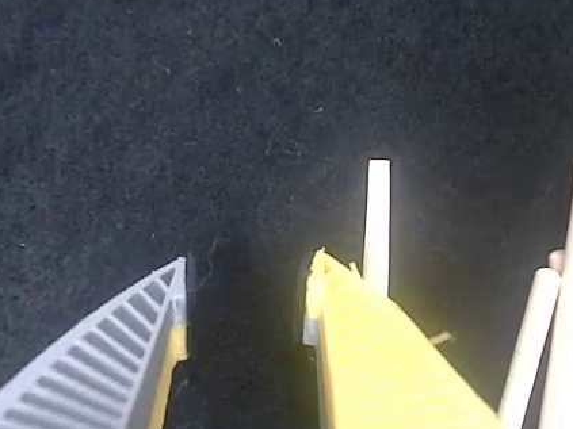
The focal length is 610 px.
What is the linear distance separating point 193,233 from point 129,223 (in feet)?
0.045

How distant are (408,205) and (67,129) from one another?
77 millimetres

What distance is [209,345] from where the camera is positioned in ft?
0.448

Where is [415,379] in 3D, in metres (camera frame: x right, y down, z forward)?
(0.019, 0.025, 0.094)

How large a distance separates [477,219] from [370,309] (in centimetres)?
4.7

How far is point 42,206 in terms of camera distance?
127mm

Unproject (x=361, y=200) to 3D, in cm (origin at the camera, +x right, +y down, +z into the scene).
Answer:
(1.7, -0.3, 13.9)

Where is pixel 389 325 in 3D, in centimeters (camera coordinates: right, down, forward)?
(1.7, 1.9, 10.7)

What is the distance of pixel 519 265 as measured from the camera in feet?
0.484

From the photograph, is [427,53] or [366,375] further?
[427,53]

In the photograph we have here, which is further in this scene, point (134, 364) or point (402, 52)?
point (402, 52)

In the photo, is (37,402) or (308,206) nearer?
(37,402)

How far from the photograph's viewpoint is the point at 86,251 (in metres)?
0.129

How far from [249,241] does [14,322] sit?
0.053 m

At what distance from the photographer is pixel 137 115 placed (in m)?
0.128

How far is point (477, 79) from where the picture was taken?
0.141m

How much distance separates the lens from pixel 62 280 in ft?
0.425

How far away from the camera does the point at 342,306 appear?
0.369 ft

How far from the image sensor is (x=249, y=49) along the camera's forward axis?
5.16 inches

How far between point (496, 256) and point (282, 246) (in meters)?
0.050

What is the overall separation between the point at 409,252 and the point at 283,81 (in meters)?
0.048
